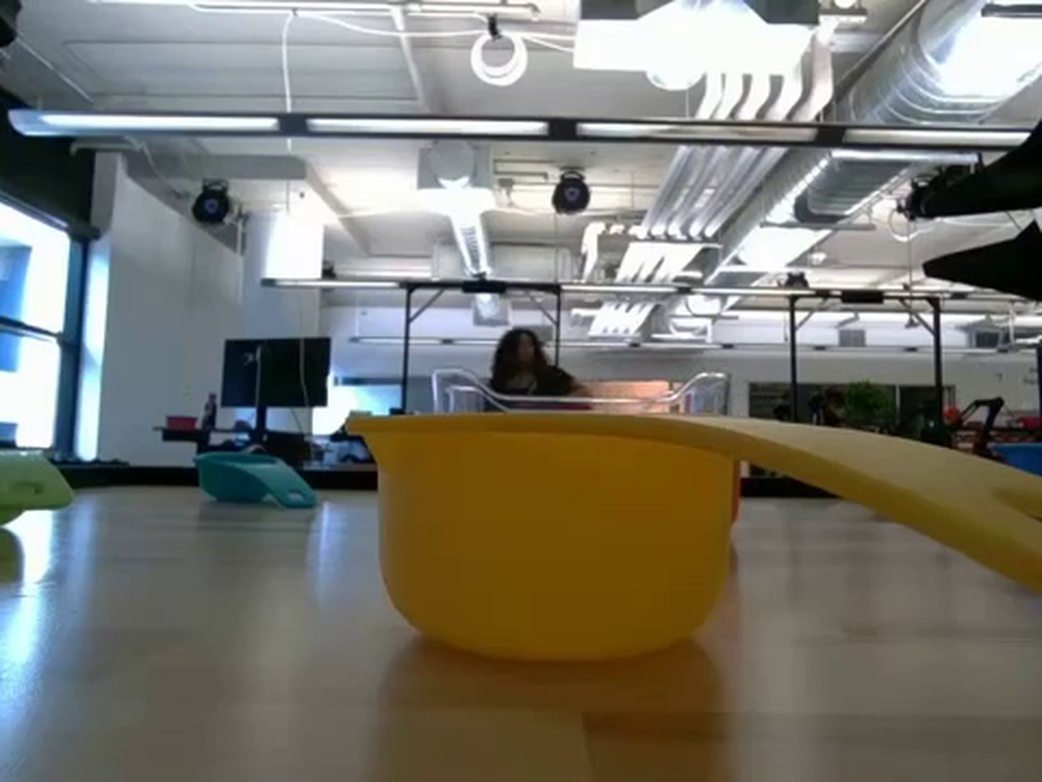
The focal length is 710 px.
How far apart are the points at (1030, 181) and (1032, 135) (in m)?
0.03
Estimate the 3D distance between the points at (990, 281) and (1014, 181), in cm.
6.6
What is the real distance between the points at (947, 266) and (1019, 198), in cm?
6.7
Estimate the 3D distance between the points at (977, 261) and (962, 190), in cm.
5.7
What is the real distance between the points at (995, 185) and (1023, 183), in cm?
1.4
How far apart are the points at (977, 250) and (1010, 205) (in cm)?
6.2
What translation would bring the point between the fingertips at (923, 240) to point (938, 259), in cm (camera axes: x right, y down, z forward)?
1.7, 0.9, 1.4
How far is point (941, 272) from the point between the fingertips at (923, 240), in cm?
2.5
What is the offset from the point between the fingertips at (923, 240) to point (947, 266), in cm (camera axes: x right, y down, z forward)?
2.0, 1.5, 0.8
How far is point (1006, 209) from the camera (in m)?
0.39
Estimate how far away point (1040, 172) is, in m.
0.38
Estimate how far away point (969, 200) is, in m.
0.40
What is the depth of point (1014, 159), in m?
0.39
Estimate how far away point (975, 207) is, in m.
0.40
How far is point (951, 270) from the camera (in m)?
0.44
